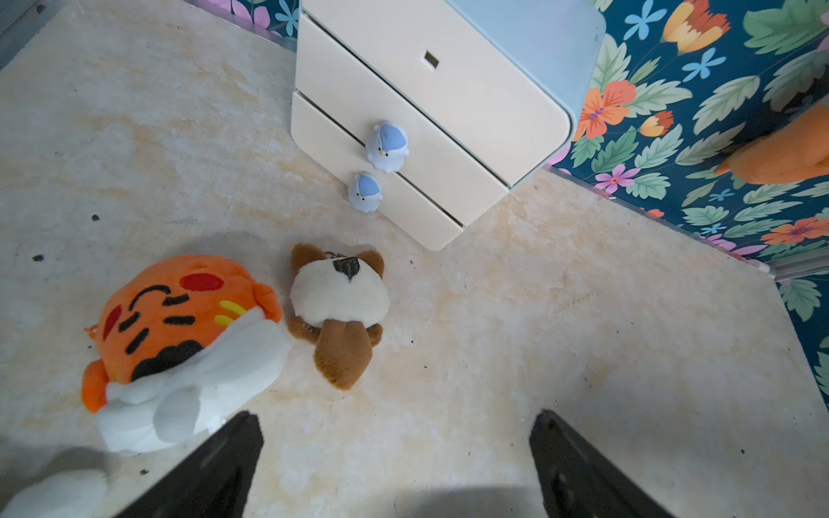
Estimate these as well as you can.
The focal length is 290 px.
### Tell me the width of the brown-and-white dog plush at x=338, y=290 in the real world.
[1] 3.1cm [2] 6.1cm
2

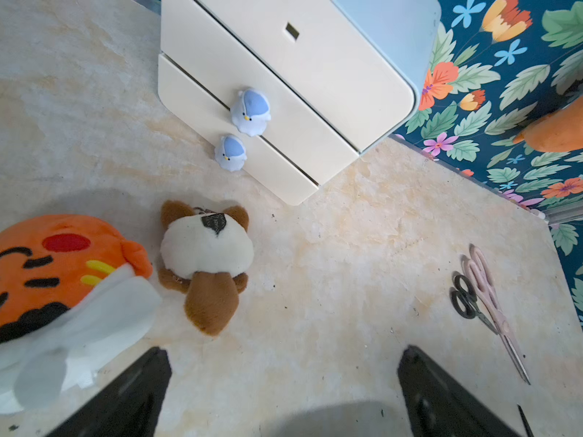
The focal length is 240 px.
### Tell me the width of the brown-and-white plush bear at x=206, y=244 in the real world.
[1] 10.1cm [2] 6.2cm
2

